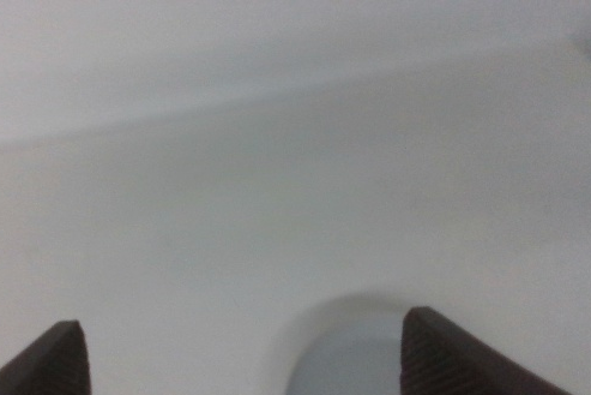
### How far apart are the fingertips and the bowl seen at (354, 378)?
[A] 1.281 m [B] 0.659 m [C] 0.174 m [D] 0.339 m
D

